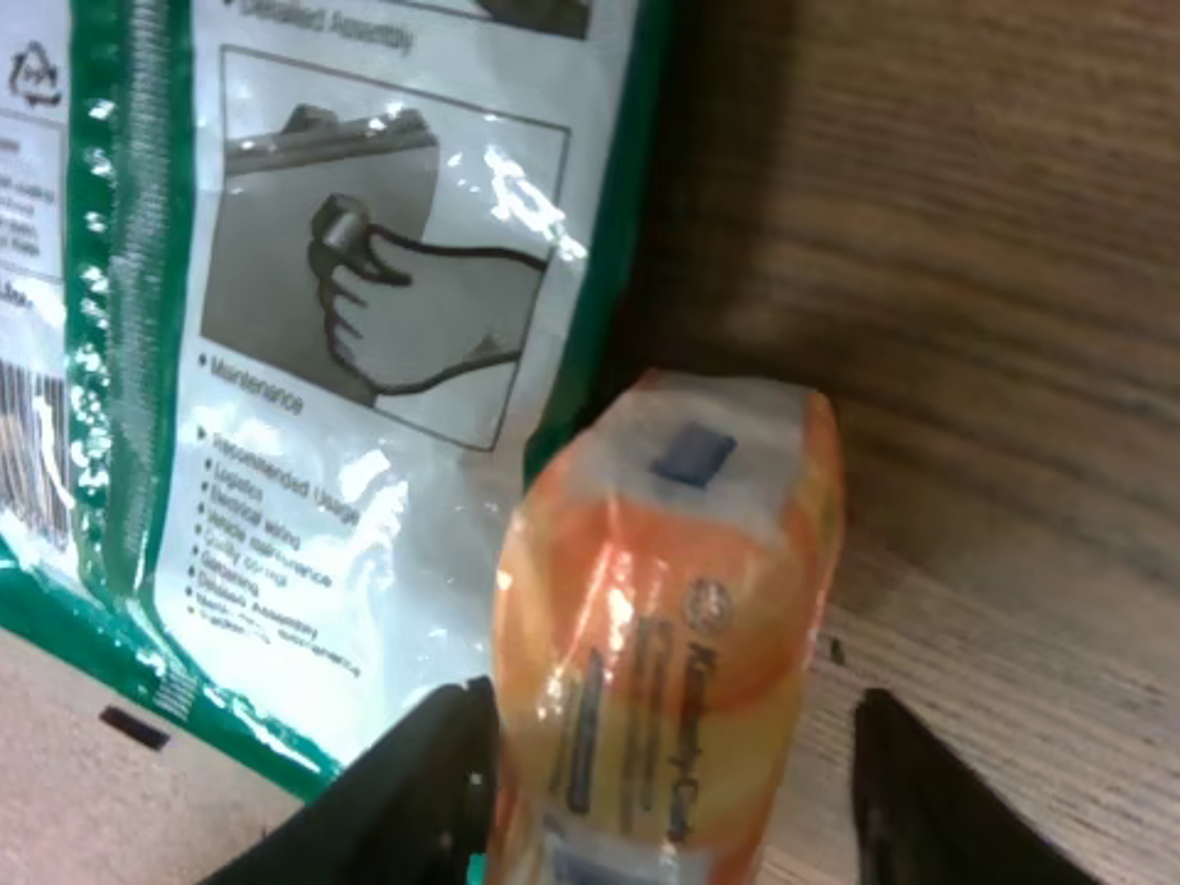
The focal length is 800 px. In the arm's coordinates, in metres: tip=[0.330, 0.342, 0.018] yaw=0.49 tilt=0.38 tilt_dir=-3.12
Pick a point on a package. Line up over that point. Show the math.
Package: at (677, 524)
Going straight down, the gripper lands at: (650, 732)
Gap right in the picture ≈ 0.008 m
Gap up in the picture ≈ 0.031 m
Picture right, in the arm's axes = (cos(yaw), sin(yaw)) = (cos(0.49), sin(0.49)) = (0.882, 0.471)
Picture up, in the arm's axes = (-sin(yaw), cos(yaw)) = (-0.471, 0.882)
Move = gap right · picture right + gap up · picture up = 0.008 · (0.882, 0.471) + 0.031 · (-0.471, 0.882) = (-0.008, 0.031) m
Goal = tip + move = (0.330, 0.342) + (-0.008, 0.031) = (0.322, 0.373) m
Distance to move = √((-0.008)² + 0.031²) = 0.032 m
Lined up before moving (within 0.02 m)? 0.032 ≥ 0.02, so no
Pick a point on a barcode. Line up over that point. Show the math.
Barcode: at (11, 401)
Going straight down, the gripper lands at: (650, 732)
Gap right in the picture ≈ -0.116 m
Gap up in the picture ≈ 0.030 m
Picture right, in the arm's axes = (cos(yaw), sin(yaw)) = (cos(0.49), sin(0.49)) = (0.882, 0.471)
Picture up, in the arm's axes = (-sin(yaw), cos(yaw)) = (-0.471, 0.882)
Move = gap right · picture right + gap up · picture up = -0.116 · (0.882, 0.471) + 0.030 · (-0.471, 0.882) = (-0.116, -0.028) m
Goal = tip + move = (0.330, 0.342) + (-0.116, -0.028) = (0.214, 0.314) m
Distance to move = √((-0.116)² + (-0.028)²) = 0.119 m
Lined up before moving (within 0.02 m)? 0.119 ≥ 0.02, so no
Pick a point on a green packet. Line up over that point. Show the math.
Green packet: at (283, 197)
Going straight down, the gripper lands at: (650, 732)
Gap right in the picture ≈ -0.053 m
Gap up in the picture ≈ 0.062 m
Picture right, in the arm's axes = (cos(yaw), sin(yaw)) = (cos(0.49), sin(0.49)) = (0.882, 0.471)
Picture up, in the arm's axes = (-sin(yaw), cos(yaw)) = (-0.471, 0.882)
Move = gap right · picture right + gap up · picture up = -0.053 · (0.882, 0.471) + 0.062 · (-0.471, 0.882) = (-0.076, 0.030) m
Goal = tip + move = (0.330, 0.342) + (-0.076, 0.030) = (0.254, 0.372) m
Distance to move = √((-0.076)² + 0.030²) = 0.082 m
Lined up before moving (within 0.02 m)? 0.082 ≥ 0.02, so no
